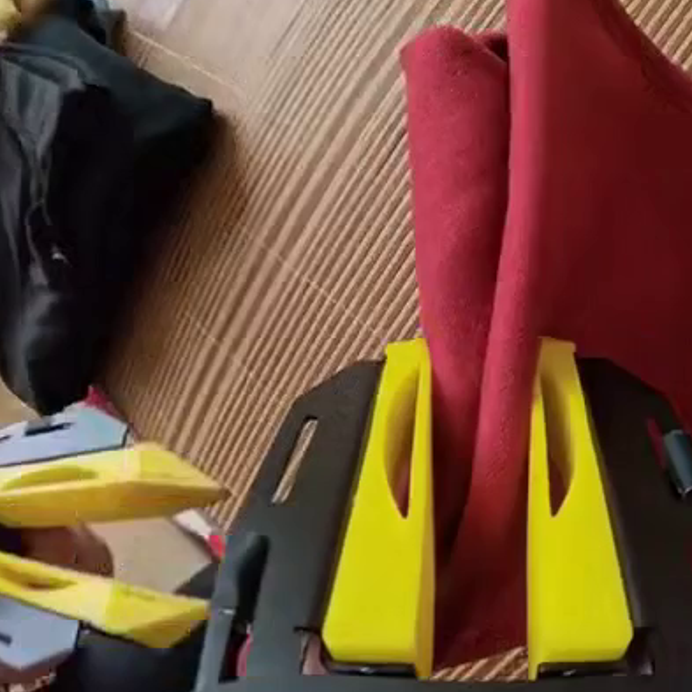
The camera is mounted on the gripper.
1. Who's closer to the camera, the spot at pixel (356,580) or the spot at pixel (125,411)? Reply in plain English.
Pretty sure it's the spot at pixel (356,580).
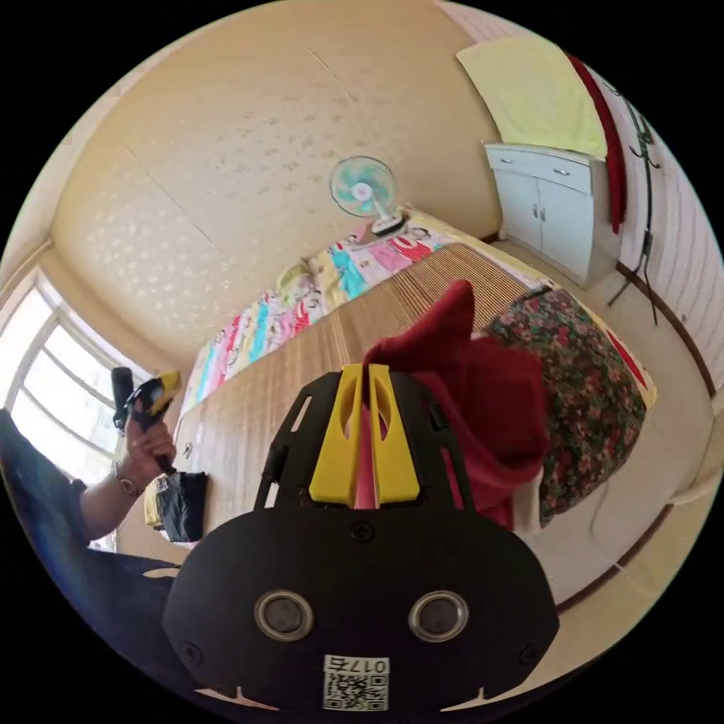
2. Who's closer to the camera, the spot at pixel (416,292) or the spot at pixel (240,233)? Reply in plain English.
Pretty sure it's the spot at pixel (416,292).
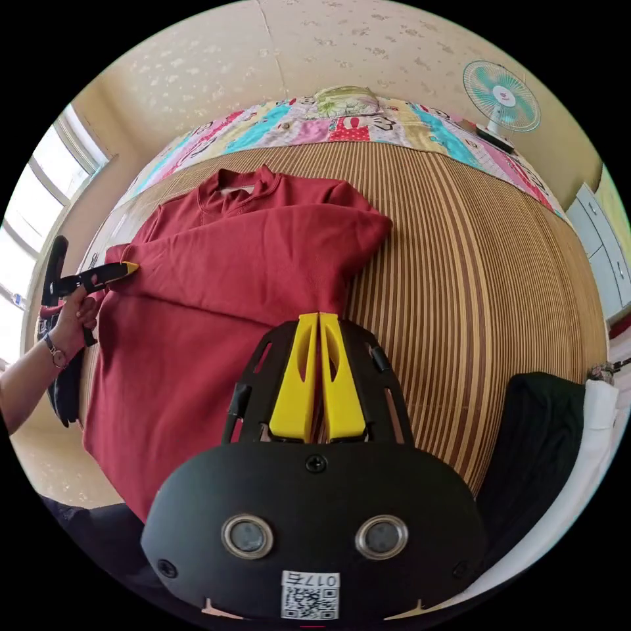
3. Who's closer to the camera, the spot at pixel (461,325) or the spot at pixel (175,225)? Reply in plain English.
Pretty sure it's the spot at pixel (461,325).
